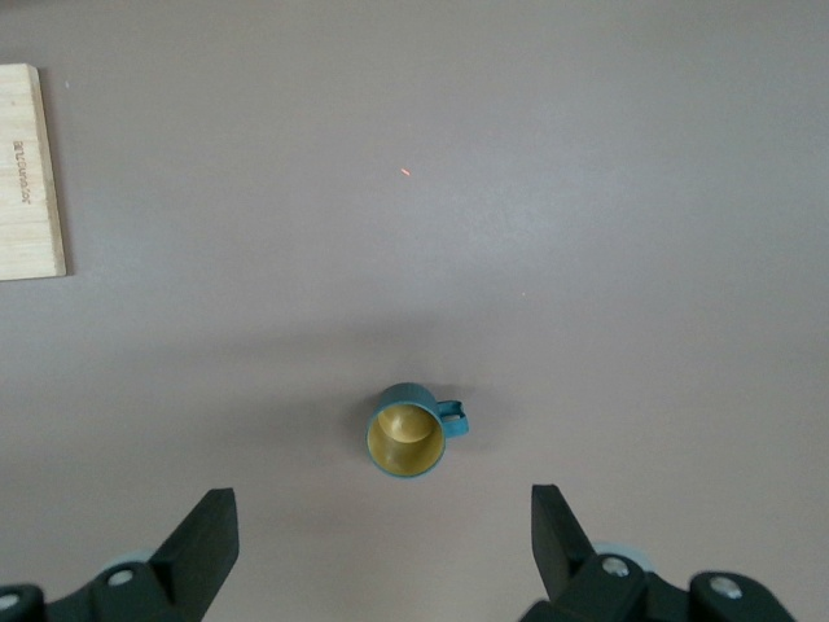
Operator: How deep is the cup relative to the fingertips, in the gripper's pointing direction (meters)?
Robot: 0.42 m ahead.
